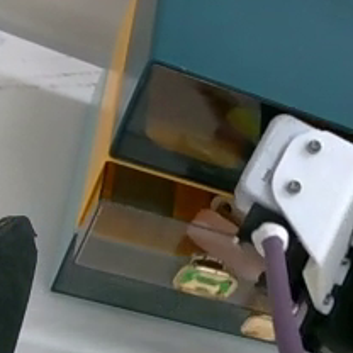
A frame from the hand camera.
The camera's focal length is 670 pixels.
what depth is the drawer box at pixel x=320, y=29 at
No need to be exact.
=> 45 cm
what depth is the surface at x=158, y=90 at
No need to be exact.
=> 37 cm
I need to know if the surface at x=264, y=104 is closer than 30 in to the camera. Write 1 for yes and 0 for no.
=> 1
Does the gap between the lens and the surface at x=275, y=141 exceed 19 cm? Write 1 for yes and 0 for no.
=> 1
